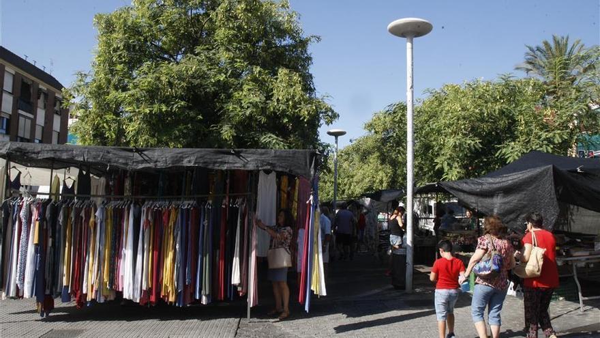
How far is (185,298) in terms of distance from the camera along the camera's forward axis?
6.62m

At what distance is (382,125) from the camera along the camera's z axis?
583 inches

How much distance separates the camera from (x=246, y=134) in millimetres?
9844

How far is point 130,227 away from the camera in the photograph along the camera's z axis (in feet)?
21.6

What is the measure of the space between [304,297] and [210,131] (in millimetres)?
4448

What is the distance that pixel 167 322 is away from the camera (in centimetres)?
663

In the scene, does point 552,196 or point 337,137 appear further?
point 337,137

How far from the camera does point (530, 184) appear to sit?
22.2 ft

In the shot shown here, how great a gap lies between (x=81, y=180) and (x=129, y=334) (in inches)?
117

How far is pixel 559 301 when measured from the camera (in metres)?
7.77

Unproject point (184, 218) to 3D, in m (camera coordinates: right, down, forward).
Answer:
(-1.72, 0.74, 6.66)

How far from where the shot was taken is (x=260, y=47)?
36.5 ft

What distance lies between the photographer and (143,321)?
6.70 m

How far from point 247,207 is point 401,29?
4710 mm

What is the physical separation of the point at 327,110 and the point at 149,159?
490 cm

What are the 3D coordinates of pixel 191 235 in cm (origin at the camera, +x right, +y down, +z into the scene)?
(-161, 99, 667)

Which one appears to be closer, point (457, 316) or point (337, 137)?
point (457, 316)

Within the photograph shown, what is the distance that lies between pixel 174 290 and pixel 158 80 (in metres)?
4.84

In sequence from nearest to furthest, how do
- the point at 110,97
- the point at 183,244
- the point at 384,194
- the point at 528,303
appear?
the point at 528,303, the point at 183,244, the point at 110,97, the point at 384,194

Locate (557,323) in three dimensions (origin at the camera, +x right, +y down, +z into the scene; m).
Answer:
(3.75, 2.24, 6.51)

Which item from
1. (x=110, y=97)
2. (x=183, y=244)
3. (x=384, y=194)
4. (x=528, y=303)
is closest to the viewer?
(x=528, y=303)

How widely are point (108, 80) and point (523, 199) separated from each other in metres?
8.99

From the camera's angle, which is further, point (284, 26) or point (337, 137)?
point (337, 137)
